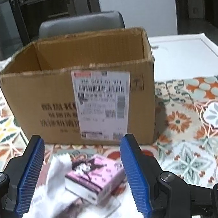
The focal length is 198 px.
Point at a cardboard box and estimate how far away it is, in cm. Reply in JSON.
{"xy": [78, 87], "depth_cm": 25.8}
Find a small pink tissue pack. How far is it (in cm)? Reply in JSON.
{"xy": [95, 179], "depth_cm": 22.2}
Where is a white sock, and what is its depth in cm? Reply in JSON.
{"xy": [50, 196], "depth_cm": 21.5}
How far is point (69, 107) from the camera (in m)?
0.28
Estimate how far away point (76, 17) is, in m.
0.76
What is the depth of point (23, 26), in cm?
169.3
